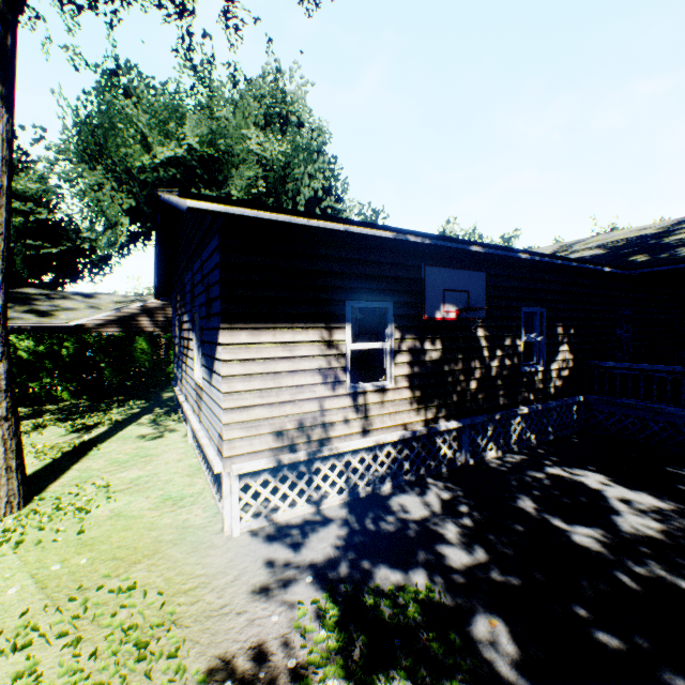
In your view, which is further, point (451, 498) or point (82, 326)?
point (82, 326)

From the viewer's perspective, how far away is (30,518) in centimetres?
562

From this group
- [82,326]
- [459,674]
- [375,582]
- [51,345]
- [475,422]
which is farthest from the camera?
[82,326]

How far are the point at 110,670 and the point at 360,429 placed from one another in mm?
4153

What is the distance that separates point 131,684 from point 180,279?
921 centimetres

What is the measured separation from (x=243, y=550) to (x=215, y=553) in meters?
0.37

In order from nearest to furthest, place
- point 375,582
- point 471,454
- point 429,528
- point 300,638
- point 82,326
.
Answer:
point 300,638 < point 375,582 < point 429,528 < point 471,454 < point 82,326

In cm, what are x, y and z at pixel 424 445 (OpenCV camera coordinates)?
(214, 270, 897)

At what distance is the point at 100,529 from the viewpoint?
210 inches

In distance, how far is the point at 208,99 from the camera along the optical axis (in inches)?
1283

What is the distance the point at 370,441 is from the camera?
6.16 metres

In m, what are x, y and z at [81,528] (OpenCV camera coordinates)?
(-4.08, 2.91, 5.36)

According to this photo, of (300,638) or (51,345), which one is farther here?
(51,345)

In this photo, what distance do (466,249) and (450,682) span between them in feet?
17.6

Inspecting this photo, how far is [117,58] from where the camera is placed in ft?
81.1

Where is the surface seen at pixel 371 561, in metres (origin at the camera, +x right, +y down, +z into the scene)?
(0.39, 2.89, 4.52)

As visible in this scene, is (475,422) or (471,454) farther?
(471,454)

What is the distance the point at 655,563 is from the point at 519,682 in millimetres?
2903

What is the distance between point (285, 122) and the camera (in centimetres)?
3422

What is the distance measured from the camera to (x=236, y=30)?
12.0 meters

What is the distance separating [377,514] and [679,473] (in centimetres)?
655

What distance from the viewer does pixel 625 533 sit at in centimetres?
506

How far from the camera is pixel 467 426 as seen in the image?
7.58 metres
